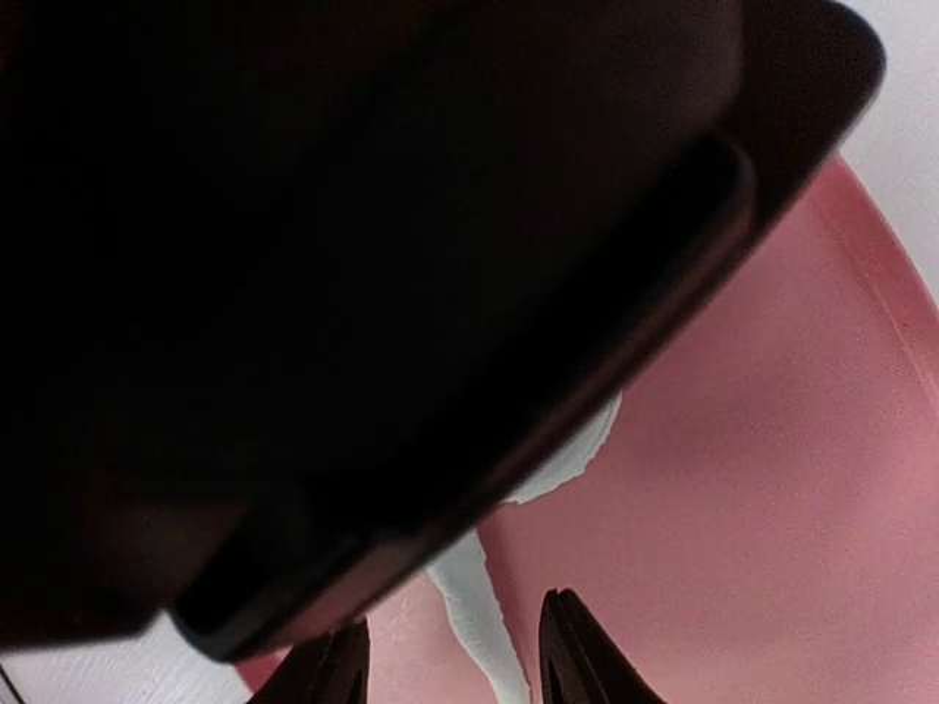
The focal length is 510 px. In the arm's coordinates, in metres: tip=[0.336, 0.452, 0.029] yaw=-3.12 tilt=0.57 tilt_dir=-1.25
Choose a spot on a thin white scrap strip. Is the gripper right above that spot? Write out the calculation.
Thin white scrap strip: pixel (458, 572)
Spot straight below the gripper: (486, 567)
Error right in the picture: about -0.006 m
Error up in the picture: about -0.001 m
Picture right, in the arm's axes = (cos(yaw), sin(yaw)) = (cos(-3.12), sin(-3.12)) = (-1.000, -0.022)
Picture up, in the arm's axes = (-sin(yaw), cos(yaw)) = (0.022, -1.000)
Move = error right * picture right + error up * picture up = -0.006 * (-1.000, -0.022) + (-0.001) * (0.022, -1.000) = (0.006, 0.001) m
Target = tip + move = (0.336, 0.452) + (0.006, 0.001) = (0.342, 0.453) m
Distance to move = sqrt(0.006^2 + 0.001^2) = 0.006 m
Lined up (within 0.02 m)? 0.006 < 0.02, so yes
